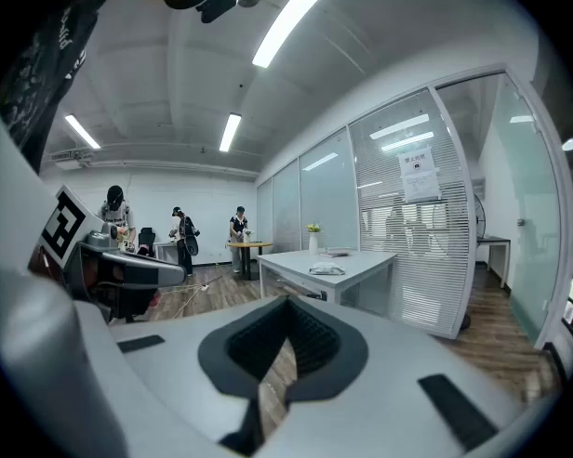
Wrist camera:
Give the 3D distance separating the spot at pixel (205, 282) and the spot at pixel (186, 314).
roughly 1.16 m
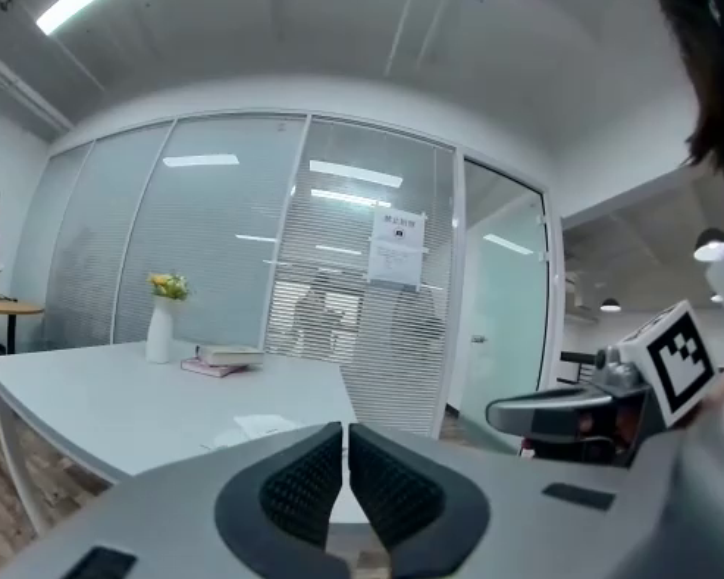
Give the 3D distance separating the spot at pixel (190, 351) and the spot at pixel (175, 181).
roughly 1.22 m
